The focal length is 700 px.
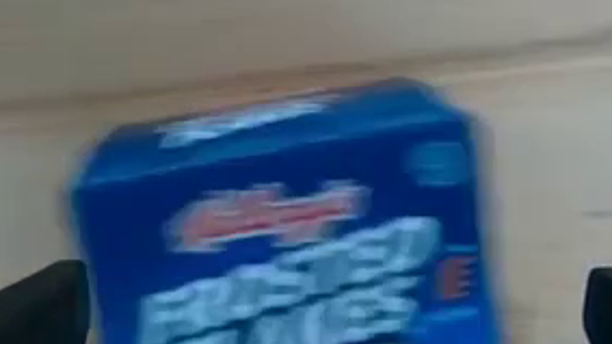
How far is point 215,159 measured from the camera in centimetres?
11.9

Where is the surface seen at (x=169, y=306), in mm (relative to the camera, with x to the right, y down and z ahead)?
(-24, 24, 122)

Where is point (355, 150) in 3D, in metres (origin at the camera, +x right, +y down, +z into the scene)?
(0.008, -0.004, 0.121)

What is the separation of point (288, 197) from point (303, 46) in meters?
0.05

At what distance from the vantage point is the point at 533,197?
6.52 inches

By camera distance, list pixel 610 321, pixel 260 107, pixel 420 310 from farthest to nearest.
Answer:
pixel 260 107 > pixel 420 310 > pixel 610 321

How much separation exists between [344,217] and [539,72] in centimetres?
6.6

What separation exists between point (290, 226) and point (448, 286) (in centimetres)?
3.0

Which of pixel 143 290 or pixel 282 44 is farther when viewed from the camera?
pixel 282 44

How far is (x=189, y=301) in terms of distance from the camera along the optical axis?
0.402ft

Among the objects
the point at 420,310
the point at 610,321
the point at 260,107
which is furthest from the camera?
the point at 260,107

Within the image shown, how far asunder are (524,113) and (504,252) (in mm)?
33

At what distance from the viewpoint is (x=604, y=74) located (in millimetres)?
161

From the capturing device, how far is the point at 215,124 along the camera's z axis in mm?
136

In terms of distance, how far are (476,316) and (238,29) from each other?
0.257 feet

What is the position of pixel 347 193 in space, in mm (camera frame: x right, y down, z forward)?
(7, 4, 122)

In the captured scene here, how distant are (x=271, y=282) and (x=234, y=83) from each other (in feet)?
0.17

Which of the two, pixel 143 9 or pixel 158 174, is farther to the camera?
pixel 143 9

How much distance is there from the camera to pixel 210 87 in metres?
0.16

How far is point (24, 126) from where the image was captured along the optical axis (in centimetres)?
15.7

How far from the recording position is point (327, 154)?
0.12m

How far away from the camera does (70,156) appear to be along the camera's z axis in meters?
0.16
